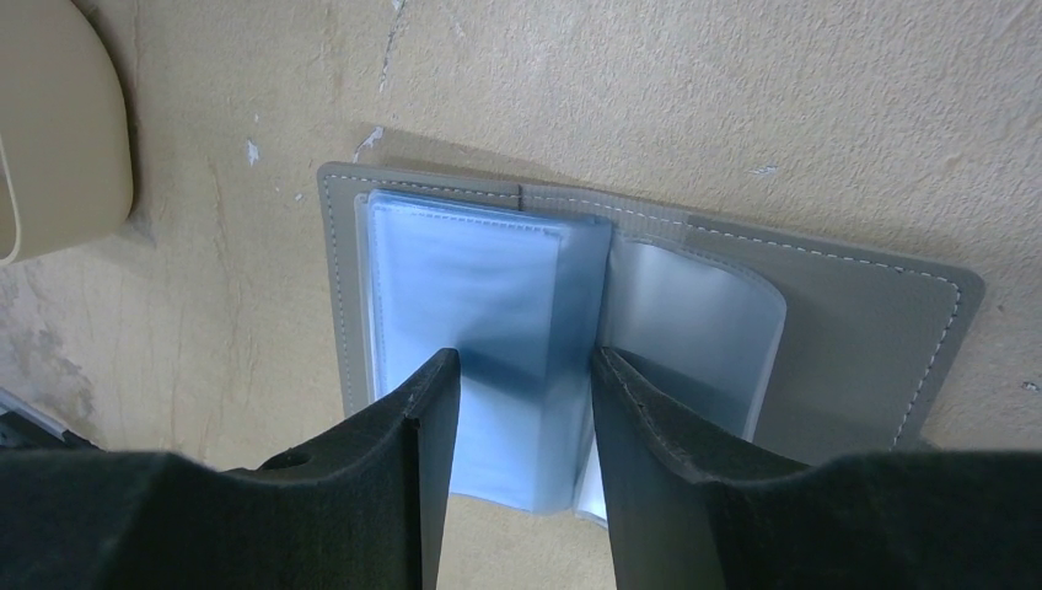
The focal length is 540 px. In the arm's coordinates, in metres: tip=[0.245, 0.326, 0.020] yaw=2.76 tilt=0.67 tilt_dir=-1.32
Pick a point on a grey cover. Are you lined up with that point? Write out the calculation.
Grey cover: pixel (884, 306)
Where the gripper would land if lowered vertically: (525, 358)
Gap right in the picture ~ 0.083 m
Gap up in the picture ~ 0.026 m
Picture right, in the arm's axes = (cos(yaw), sin(yaw)) = (cos(2.76), sin(2.76)) = (-0.928, 0.372)
Picture up, in the arm's axes = (-sin(yaw), cos(yaw)) = (-0.372, -0.928)
Move = gap right * picture right + gap up * picture up = 0.083 * (-0.928, 0.372) + 0.026 * (-0.372, -0.928) = (-0.087, 0.007) m
Goal = tip + move = (0.245, 0.326) + (-0.087, 0.007) = (0.158, 0.333) m
Length of the move = sqrt((-0.087)**2 + 0.007**2) = 0.087 m
Lined up (within 0.02 m)? 0.087 >= 0.02, so no
